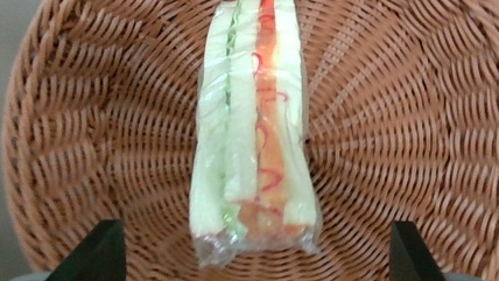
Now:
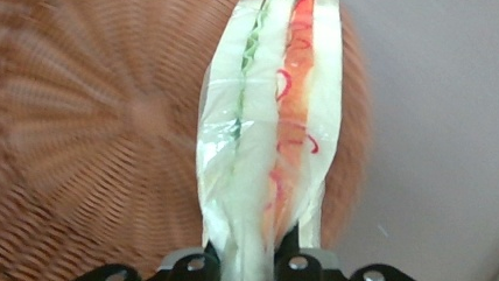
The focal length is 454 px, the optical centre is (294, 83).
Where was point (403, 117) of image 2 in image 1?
out of view
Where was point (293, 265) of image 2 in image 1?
on the gripper
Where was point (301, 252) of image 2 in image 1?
on the gripper
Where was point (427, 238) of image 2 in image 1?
out of view
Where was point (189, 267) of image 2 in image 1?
on the gripper
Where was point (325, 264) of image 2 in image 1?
on the gripper
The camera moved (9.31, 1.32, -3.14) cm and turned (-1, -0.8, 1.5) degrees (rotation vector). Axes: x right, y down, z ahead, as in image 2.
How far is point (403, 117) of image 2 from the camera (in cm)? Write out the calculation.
Match in image 1: out of view, so can't triangulate
Depth ≈ 33.4 cm
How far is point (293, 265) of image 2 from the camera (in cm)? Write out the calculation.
Match in image 1: it moves with the camera, so can't triangulate
Depth ≈ 11.6 cm
